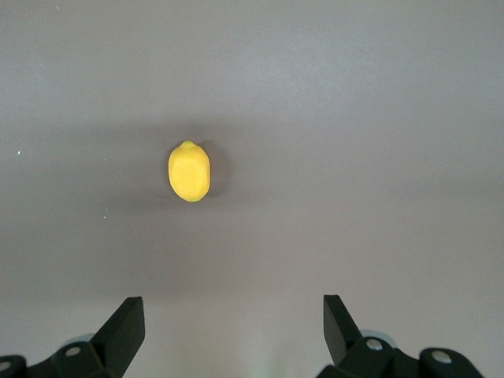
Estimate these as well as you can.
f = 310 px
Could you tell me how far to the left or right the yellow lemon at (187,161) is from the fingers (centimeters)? Left: 8 cm.
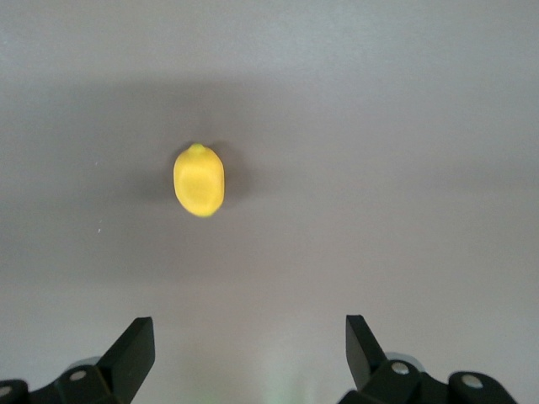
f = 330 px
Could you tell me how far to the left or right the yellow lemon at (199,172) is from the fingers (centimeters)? Left: 7 cm.
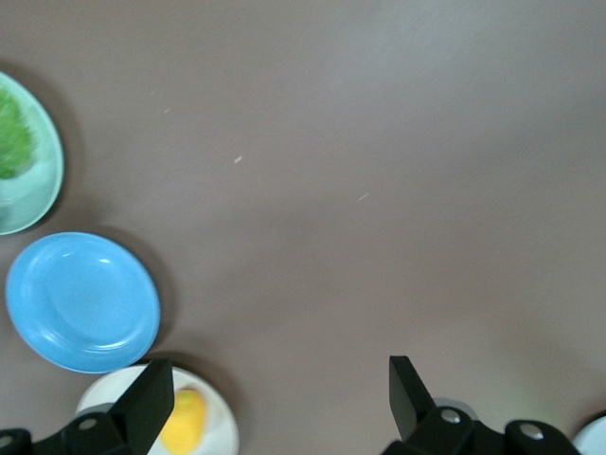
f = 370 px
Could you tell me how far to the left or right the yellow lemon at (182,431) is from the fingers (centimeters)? Left: 15 cm.
